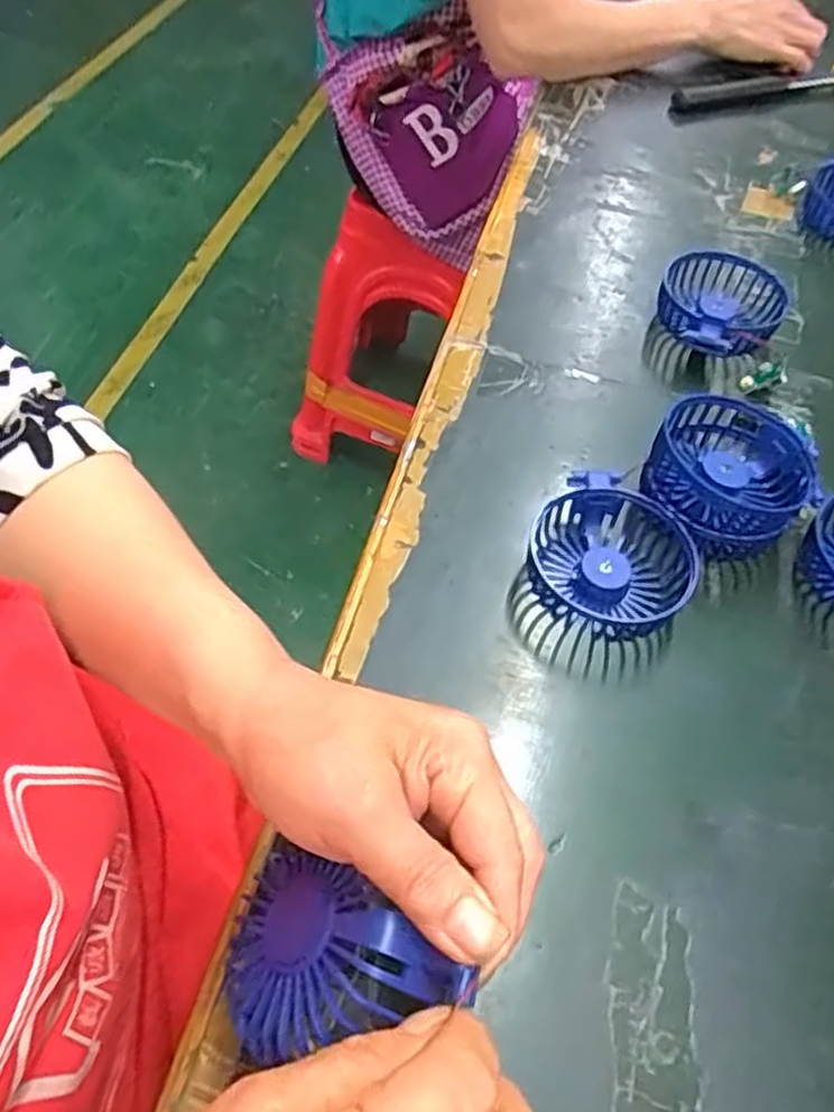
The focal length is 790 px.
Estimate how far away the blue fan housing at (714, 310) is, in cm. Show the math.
Opposite edges: (656, 304), (788, 304)
Real span ≈ 9.5 cm
Apparent span = 788 - 656 = 132 px
Distance from the camera = focal length * real span / apparent span = 790 * 9.5 / 132 = 56.9 cm
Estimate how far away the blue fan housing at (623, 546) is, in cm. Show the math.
Opposite edges: (534, 522), (690, 600)
Real span ≈ 9.7 cm
Apparent span = sqrt((690 - 534)^2 + (600 - 522)^2) = 174 px
Distance from the camera = focal length * real span / apparent span = 790 * 9.7 / 174 = 44.0 cm
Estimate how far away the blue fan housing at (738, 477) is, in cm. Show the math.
Opposite edges: (670, 410), (787, 527)
Real span ≈ 9.8 cm
Apparent span = sqrt((787 - 670)^2 + (527 - 410)^2) = 165 px
Distance from the camera = focal length * real span / apparent span = 790 * 9.8 / 165 = 46.9 cm
